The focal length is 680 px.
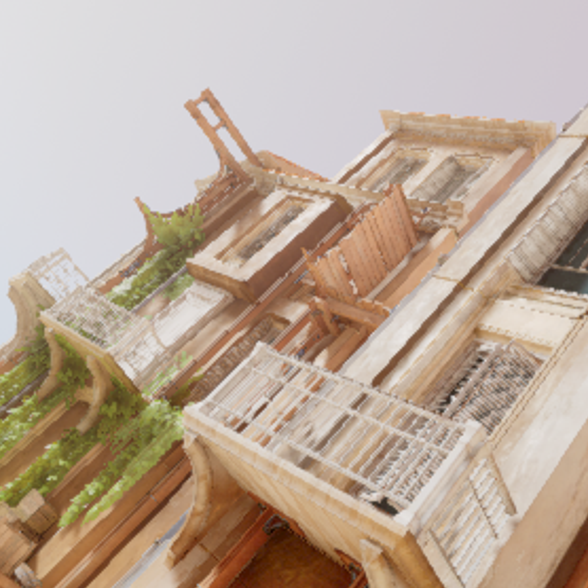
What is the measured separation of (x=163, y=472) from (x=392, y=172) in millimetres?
11436

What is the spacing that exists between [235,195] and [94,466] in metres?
10.5

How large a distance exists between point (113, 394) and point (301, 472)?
11092 millimetres

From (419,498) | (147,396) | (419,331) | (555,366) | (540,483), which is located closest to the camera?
(419,498)

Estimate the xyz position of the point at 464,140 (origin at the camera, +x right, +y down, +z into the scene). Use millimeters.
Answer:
(5230, -4638, 20082)

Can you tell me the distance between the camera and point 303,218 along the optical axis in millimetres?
19528

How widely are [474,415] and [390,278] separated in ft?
30.8

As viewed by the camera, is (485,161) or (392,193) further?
(485,161)

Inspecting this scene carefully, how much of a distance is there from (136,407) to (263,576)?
30.8 ft

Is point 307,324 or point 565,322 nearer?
point 565,322

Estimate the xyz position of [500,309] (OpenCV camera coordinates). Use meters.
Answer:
(2.82, 0.22, 8.88)

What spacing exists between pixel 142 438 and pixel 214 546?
8038 millimetres

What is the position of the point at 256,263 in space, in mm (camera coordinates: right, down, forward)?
(-908, -827, 18671)

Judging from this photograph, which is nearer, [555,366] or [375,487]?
[375,487]

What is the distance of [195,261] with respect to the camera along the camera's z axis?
20.0 meters

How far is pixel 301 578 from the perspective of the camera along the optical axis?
7040 millimetres

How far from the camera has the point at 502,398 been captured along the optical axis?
773 centimetres

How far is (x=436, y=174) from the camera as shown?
19.5 meters

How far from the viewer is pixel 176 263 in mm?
21357

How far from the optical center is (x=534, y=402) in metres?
7.21

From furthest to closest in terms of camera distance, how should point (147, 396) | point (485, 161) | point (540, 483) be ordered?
point (485, 161)
point (147, 396)
point (540, 483)

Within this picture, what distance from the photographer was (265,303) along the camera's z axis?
698 inches

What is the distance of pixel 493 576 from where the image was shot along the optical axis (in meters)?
5.90
